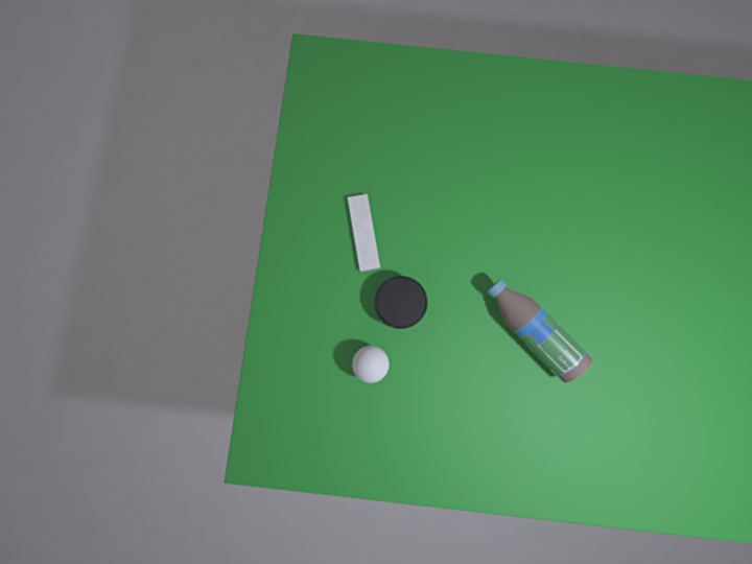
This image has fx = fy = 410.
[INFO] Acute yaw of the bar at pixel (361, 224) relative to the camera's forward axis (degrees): 12°
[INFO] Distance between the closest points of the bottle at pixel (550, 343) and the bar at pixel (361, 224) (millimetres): 178 mm
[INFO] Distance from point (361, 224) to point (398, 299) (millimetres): 145 mm
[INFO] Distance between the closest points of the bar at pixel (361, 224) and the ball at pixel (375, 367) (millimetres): 125 mm
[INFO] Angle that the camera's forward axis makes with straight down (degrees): 8°
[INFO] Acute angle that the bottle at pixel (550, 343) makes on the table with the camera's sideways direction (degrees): 47°
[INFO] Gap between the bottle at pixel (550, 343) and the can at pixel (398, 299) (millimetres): 97 mm
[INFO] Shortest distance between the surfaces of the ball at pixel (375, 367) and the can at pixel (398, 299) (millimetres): 38 mm
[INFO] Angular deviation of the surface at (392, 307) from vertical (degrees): 90°
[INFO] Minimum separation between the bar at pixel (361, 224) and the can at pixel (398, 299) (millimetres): 26 mm
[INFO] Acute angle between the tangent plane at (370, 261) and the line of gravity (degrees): 90°
